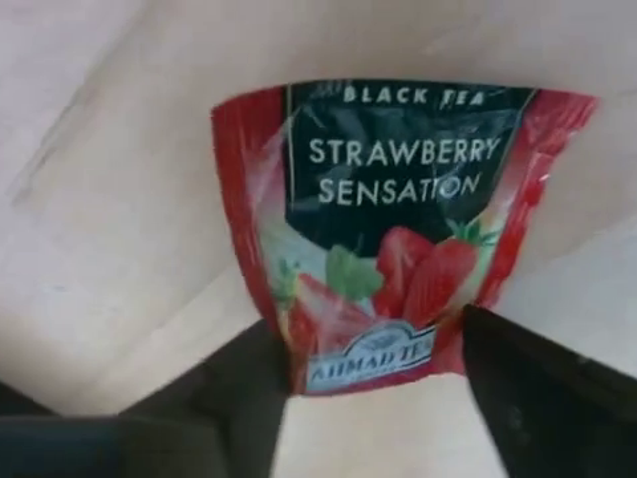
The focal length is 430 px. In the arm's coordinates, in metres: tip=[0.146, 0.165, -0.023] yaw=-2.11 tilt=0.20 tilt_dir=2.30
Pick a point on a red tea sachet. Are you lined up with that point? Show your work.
Red tea sachet: pixel (397, 225)
Spot straight below the gripper: (373, 317)
Offset right in the picture ~ 0.001 m
Offset up in the picture ~ 0.039 m
Picture right, in the arm's axes = (cos(yaw), sin(yaw)) = (cos(-2.11), sin(-2.11)) = (-0.513, -0.858)
Picture up, in the arm's axes = (-sin(yaw), cos(yaw)) = (0.858, -0.513)
Move = offset right * picture right + offset up * picture up = 0.001 * (-0.513, -0.858) + 0.039 * (0.858, -0.513) = (0.033, -0.021) m
Target = tip + move = (0.146, 0.165) + (0.033, -0.021) = (0.179, 0.144) m
Distance to move = sqrt(0.033**2 + (-0.021)**2) = 0.039 m
Lined up (within 0.02 m)? 0.039 >= 0.02, so no
